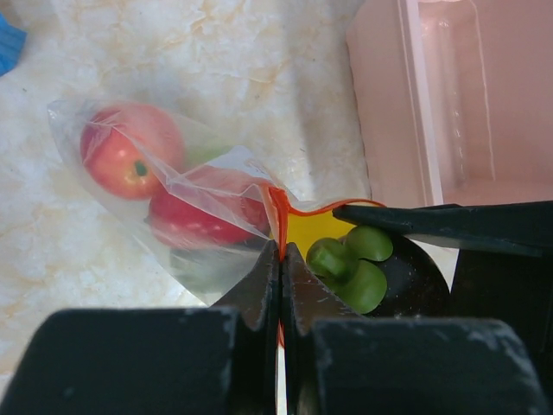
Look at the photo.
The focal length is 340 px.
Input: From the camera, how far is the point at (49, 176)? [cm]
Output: 33.5
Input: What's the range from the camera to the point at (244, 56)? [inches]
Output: 15.2
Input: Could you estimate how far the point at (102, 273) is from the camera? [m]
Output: 0.358
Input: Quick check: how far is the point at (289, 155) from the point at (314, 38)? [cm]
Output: 14.5
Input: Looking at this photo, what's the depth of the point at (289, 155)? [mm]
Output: 413
